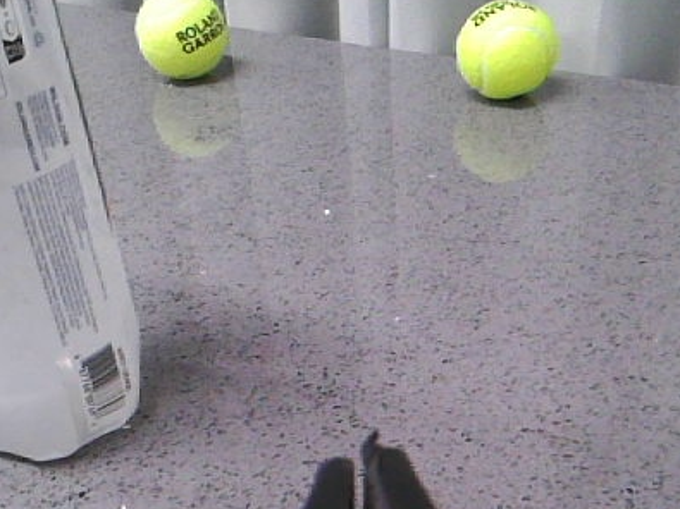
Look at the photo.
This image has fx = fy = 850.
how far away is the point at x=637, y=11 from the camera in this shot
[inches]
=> 24.5 in.
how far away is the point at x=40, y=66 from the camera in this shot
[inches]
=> 10.1 in.
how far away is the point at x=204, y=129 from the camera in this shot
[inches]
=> 23.2 in.
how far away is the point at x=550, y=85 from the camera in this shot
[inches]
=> 24.9 in.
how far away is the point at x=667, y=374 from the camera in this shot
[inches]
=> 13.9 in.
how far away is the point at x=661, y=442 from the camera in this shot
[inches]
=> 12.6 in.
